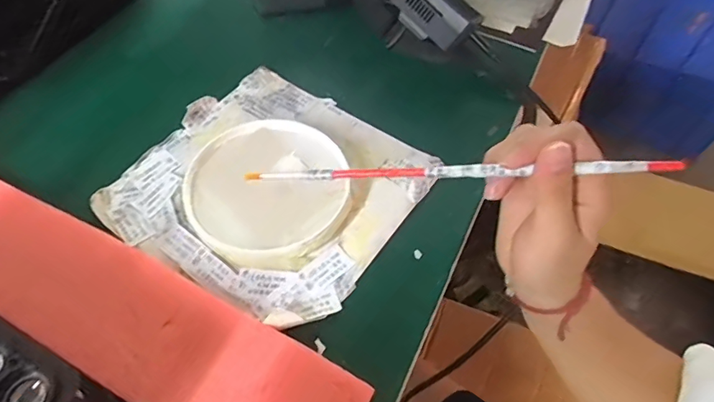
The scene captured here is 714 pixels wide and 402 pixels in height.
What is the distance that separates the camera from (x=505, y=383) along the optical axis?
736 mm

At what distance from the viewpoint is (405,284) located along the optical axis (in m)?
0.329

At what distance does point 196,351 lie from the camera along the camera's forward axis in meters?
0.286

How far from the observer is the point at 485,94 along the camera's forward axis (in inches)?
17.61

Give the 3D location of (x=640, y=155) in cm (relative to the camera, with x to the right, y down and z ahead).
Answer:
(96.7, -15.4, 162.0)

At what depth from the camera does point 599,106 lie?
1.519m

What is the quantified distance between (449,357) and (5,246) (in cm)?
57.3

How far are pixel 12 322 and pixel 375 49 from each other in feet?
1.231

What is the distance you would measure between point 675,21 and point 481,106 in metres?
1.136

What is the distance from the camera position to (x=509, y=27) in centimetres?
49.7

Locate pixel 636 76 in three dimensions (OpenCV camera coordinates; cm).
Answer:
(83.1, -36.9, 141.4)

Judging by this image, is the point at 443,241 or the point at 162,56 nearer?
the point at 443,241

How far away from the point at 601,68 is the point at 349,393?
1.434 metres

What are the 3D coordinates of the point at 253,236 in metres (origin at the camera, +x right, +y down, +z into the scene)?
(-0.072, 0.024, 0.330)

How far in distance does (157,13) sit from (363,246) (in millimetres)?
355

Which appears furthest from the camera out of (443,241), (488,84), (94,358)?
(488,84)

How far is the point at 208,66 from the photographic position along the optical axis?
519 millimetres

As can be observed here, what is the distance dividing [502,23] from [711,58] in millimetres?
1169

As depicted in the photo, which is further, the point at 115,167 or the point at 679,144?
the point at 679,144

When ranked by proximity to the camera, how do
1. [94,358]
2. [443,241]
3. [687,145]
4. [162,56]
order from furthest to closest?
1. [687,145]
2. [162,56]
3. [443,241]
4. [94,358]

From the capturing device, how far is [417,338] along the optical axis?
1.003ft

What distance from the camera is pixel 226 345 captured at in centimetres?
28.8

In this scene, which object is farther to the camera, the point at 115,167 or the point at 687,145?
the point at 687,145
